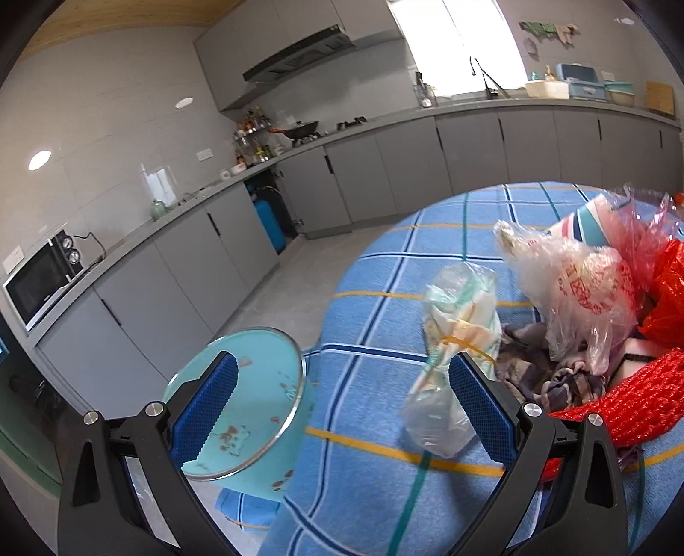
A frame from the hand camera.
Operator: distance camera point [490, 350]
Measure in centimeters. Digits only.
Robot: 14.8
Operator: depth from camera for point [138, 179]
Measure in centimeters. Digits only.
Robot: 139.2
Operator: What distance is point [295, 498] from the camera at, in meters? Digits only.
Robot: 0.158
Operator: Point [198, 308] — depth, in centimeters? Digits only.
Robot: 130.5
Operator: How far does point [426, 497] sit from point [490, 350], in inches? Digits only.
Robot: 4.0
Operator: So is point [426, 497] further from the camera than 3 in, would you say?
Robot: yep
